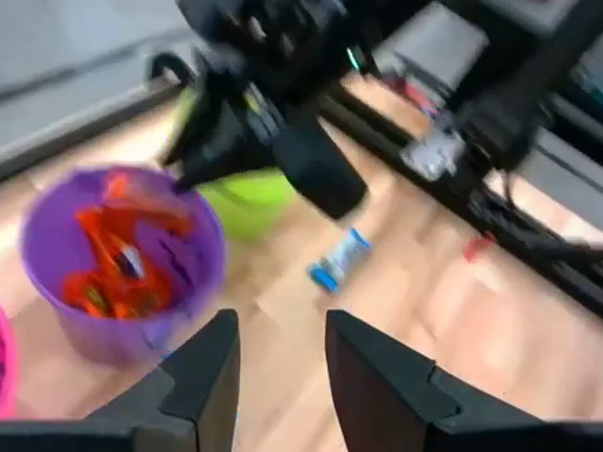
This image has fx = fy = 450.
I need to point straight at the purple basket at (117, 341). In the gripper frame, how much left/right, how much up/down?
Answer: The gripper should go 10.4 cm to the left and 11.9 cm down.
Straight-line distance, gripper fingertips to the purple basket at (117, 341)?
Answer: It measures 24.5 cm.
